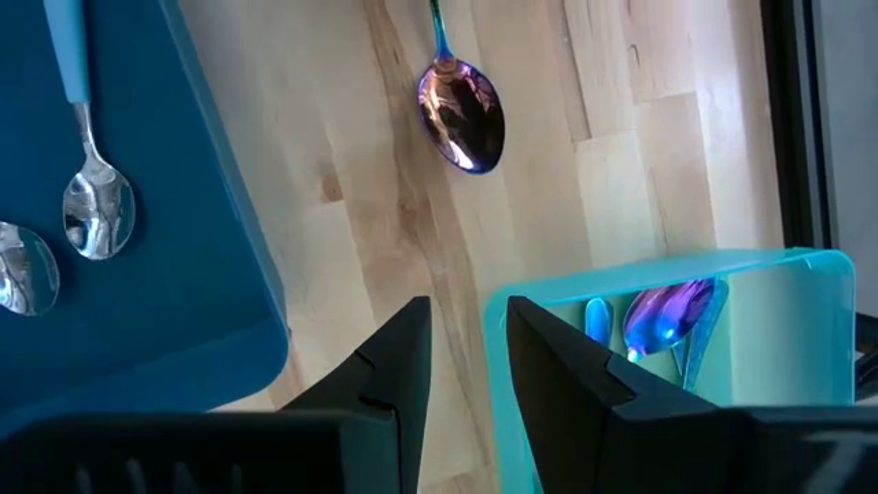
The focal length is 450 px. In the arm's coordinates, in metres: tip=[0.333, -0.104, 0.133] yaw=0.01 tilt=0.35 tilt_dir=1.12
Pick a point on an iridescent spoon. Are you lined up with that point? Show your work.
Iridescent spoon: at (458, 102)
Where the gripper would land: (416, 270)
Gap right in the picture ~ 0.020 m
Gap up in the picture ~ 0.087 m
Picture right, in the arm's axes = (cos(yaw), sin(yaw)) = (cos(0.01), sin(0.01)) = (1.000, 0.010)
Picture up, in the arm's axes = (-sin(yaw), cos(yaw)) = (-0.010, 1.000)
Move = gap right * picture right + gap up * picture up = 0.020 * (1.000, 0.010) + 0.087 * (-0.010, 1.000) = (0.019, 0.087) m
New position = tip + move = (0.333, -0.104) + (0.019, 0.087) = (0.352, -0.017) m
Distance to move = sqrt(0.019**2 + 0.087**2) = 0.089 m
Lined up (within 0.02 m)? 0.089 >= 0.02, so no
